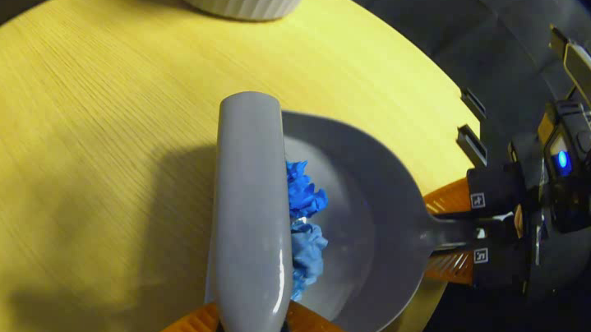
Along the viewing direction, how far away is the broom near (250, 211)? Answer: 0.110m, roughly.
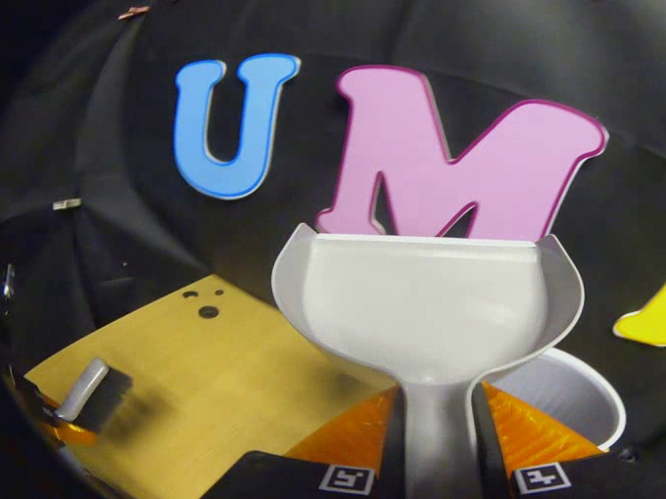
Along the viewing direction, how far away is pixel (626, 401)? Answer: 0.320m, roughly.
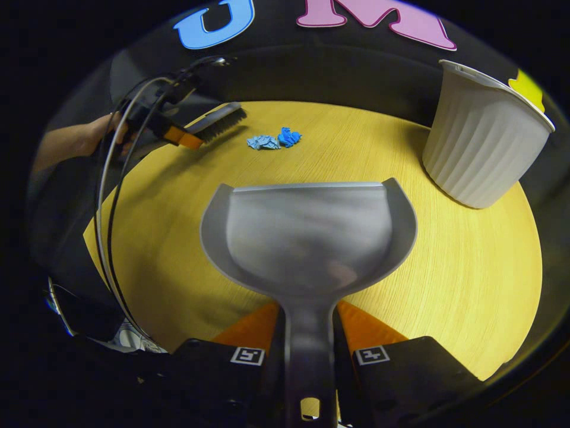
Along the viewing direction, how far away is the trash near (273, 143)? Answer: 0.344m, roughly.
